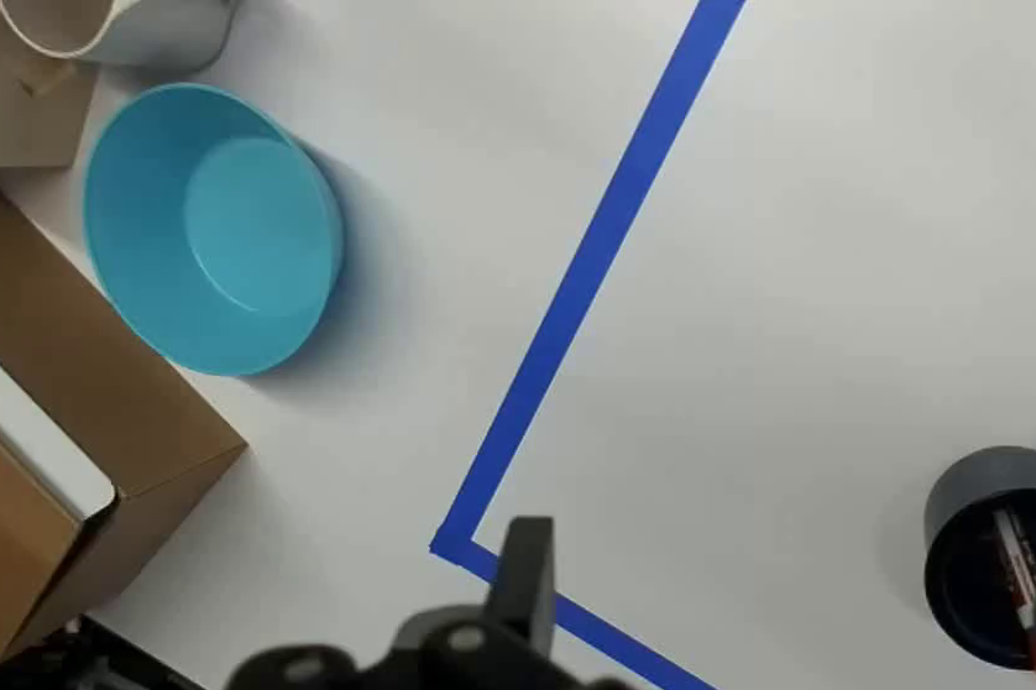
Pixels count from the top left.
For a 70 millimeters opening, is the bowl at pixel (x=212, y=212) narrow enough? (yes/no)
No.
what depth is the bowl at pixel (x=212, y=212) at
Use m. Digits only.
0.62
